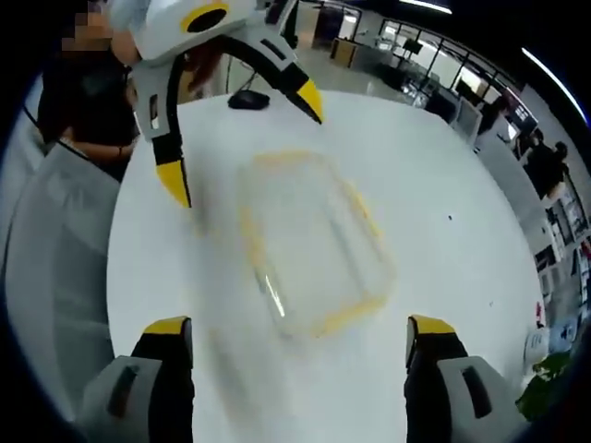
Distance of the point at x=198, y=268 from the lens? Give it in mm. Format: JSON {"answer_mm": 200}
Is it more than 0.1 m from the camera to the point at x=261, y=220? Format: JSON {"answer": true}
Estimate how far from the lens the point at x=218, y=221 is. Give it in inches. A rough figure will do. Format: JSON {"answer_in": 9}
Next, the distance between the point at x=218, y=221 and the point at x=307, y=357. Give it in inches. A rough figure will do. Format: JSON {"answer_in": 7}
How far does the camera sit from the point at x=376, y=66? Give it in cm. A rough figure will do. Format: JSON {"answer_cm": 301}
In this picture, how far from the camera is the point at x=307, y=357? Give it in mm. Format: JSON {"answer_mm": 170}
